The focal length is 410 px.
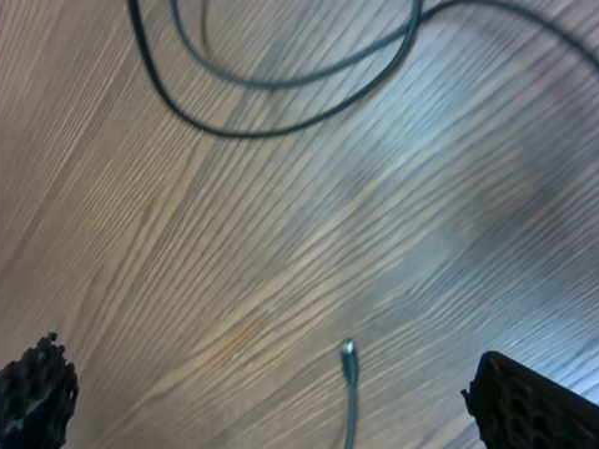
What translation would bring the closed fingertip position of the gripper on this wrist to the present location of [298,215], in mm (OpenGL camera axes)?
(4, 41, -209)

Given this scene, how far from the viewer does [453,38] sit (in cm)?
25.1

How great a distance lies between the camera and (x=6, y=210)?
1.350ft

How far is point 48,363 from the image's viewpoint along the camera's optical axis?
8.0cm

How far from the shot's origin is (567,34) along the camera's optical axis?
23.3 cm

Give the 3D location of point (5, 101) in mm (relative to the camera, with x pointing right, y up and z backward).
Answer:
(-293, 123, -386)

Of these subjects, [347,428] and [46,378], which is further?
[347,428]

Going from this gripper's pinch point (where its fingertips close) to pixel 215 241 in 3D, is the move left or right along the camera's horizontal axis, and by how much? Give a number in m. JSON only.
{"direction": "left", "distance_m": 0.065}

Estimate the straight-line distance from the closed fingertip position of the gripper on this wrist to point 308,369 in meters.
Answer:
0.244

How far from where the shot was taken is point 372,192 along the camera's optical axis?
0.930ft

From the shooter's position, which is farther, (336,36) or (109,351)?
(109,351)

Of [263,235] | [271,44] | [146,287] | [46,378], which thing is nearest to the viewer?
[46,378]

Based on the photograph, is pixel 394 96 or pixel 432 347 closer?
pixel 394 96

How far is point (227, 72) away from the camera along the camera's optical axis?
0.303 meters

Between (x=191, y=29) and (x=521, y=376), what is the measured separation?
31.6 cm

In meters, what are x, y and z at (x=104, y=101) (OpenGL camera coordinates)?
(-0.172, 0.108, -0.345)

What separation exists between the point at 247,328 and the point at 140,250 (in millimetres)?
122

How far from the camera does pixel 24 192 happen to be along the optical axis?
398mm

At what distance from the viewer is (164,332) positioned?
368 mm

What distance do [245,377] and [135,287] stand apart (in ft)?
0.429

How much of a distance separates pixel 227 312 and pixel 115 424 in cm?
20.1

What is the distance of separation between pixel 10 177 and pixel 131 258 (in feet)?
0.554

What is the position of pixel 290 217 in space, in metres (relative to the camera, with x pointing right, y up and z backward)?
(-0.007, 0.005, -0.306)

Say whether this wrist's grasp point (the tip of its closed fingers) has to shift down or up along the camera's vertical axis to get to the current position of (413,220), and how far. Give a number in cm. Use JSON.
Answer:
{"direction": "up", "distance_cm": 3.7}

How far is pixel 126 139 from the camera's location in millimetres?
345

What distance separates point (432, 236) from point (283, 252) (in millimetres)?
109

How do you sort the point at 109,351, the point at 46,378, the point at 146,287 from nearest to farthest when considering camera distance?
the point at 46,378, the point at 146,287, the point at 109,351
